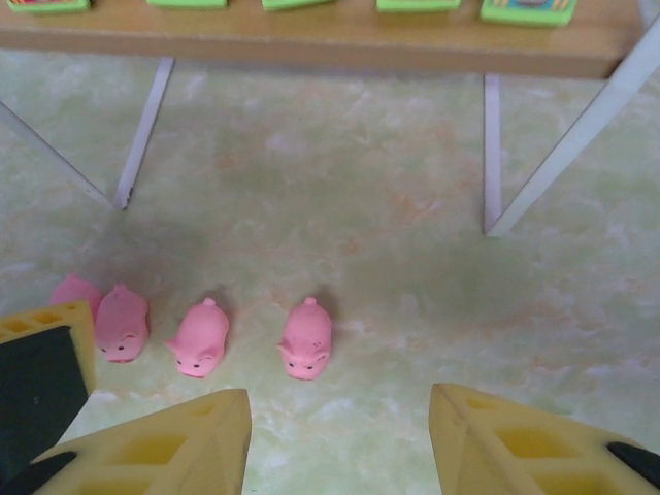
(1) How long is it, the pink pig toy @ <303, 345>, in centimeters? Leave out the unit.
Solution: 4.5
(2) In this image, is the pink pig toy @ <303, 345> narrower than 2 cm? Yes or no?
Solution: no
(3) quick check: the small rounded pink plastic pig @ <122, 330> or the white shelf leg @ <637, 67> closer to cam?
Solution: white shelf leg
(4) I'm wondering how far the small rounded pink plastic pig @ <122, 330> is from the pink pig toy @ <303, 345>. Answer in centimeters. Leave out the unit.
Solution: 11.6
(5) distance from camera to the pink pig toy @ <303, 345>, in centimeters? Leave out the unit.
Solution: 24.2
